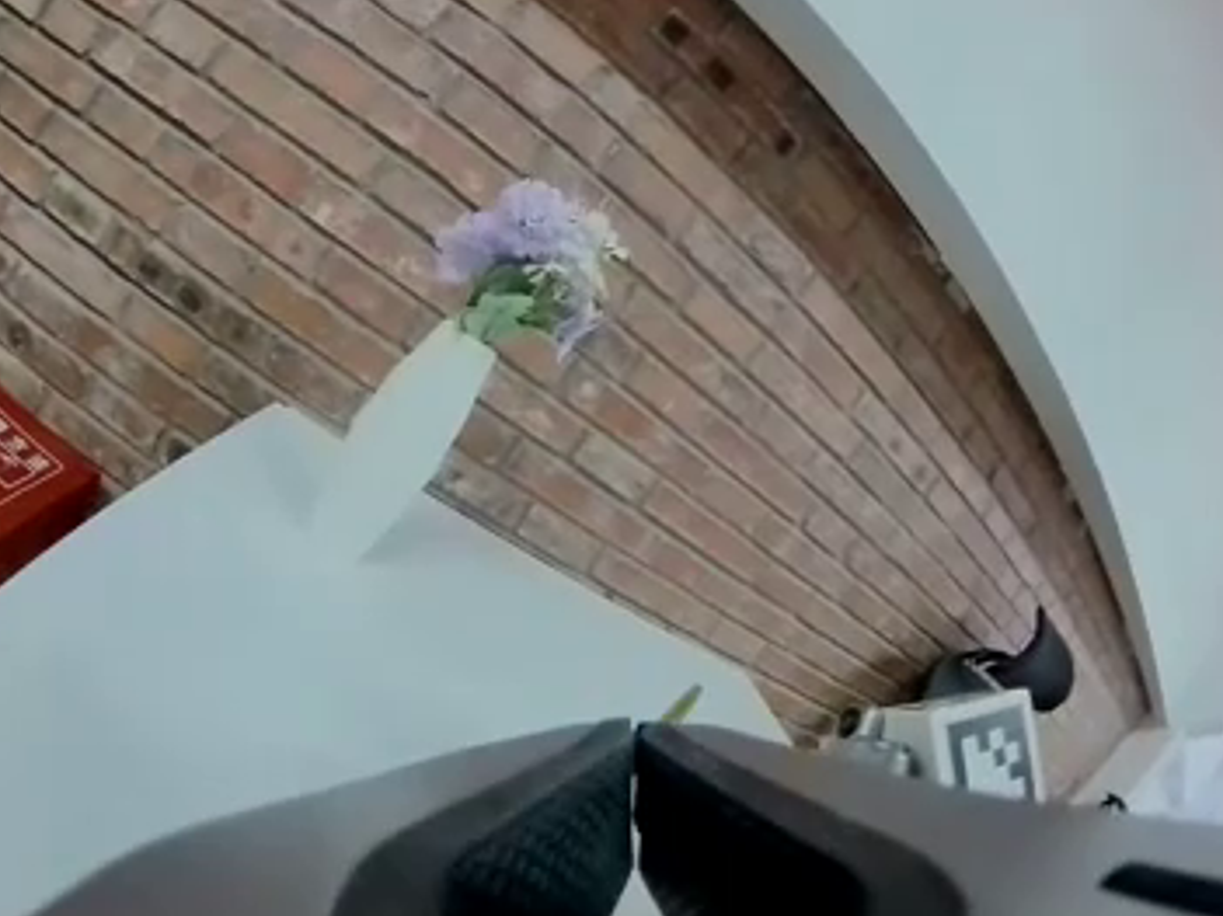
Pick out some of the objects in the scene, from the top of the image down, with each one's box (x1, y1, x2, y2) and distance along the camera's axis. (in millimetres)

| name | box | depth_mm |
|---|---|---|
| purple flower bouquet | [436, 181, 627, 355] | 323 |
| white vase | [314, 320, 495, 561] | 379 |

